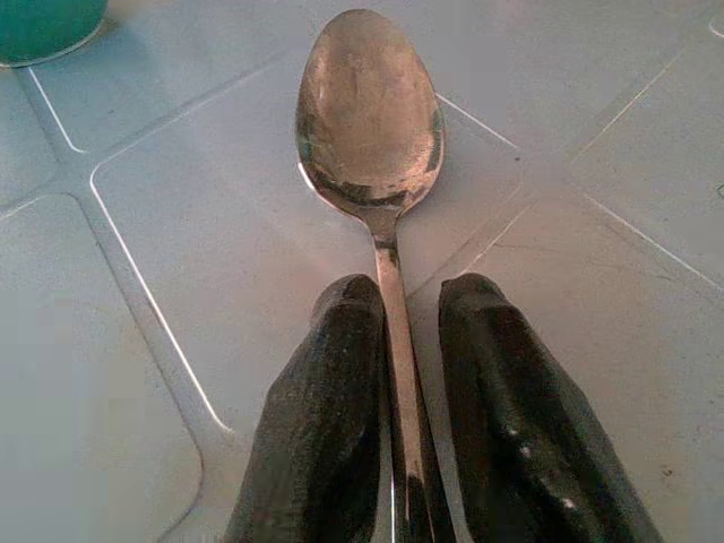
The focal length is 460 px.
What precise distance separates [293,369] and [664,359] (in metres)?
0.083

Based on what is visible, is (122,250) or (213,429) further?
(122,250)

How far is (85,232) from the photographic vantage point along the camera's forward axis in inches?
5.05

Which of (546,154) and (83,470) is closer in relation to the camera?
(83,470)

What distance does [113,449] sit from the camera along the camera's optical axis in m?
0.094

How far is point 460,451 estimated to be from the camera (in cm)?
7.3

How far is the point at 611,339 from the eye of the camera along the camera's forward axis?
104 mm

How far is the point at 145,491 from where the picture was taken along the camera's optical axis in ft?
0.291

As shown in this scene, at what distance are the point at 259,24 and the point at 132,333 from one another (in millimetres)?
140

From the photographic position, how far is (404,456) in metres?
0.081

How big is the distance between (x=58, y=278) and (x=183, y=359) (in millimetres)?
45

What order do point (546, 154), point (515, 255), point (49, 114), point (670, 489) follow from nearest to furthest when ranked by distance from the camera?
point (670, 489)
point (515, 255)
point (546, 154)
point (49, 114)

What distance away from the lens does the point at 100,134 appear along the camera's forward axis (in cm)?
15.3

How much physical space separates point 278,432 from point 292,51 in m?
0.155

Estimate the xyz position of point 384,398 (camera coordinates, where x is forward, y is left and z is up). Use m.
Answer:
(0.089, -0.004, -0.026)

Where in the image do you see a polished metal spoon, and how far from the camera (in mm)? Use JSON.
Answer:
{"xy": [373, 114], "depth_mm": 123}

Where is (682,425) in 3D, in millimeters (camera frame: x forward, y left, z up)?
(92, -65, -33)

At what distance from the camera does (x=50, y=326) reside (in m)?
0.111
